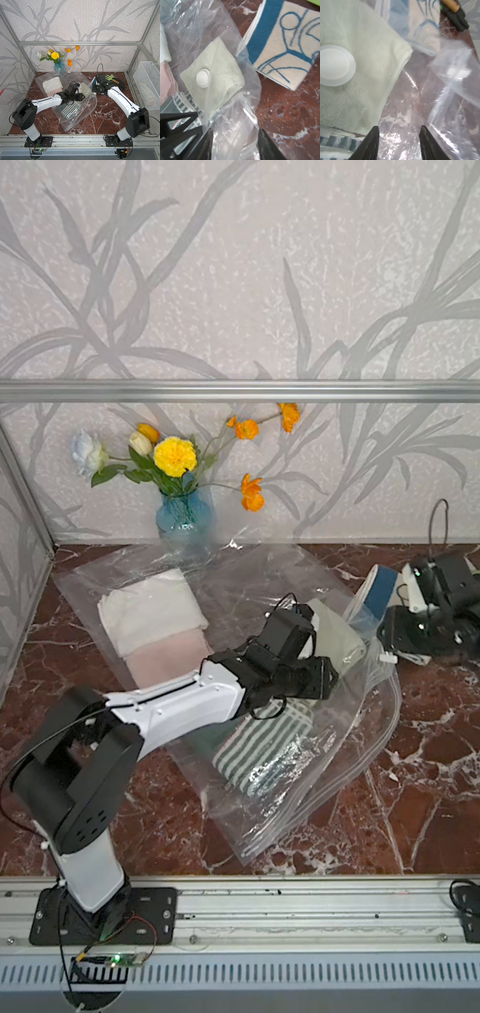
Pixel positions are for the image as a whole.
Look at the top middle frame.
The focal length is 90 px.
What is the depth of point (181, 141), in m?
0.160
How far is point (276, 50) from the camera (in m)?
0.238
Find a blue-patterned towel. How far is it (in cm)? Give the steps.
Position in the image: (289, 45)
Edges: (252, 21), (317, 56)
Apparent size = √((317 − 252)² + (56 − 21)²) = 74 px
Physical size ≈ 18.9 cm
Distance from the camera = focal length × physical size ÷ apparent size = 90 × 18.9 ÷ 74 = 23.0 cm
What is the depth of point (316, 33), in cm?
21.6
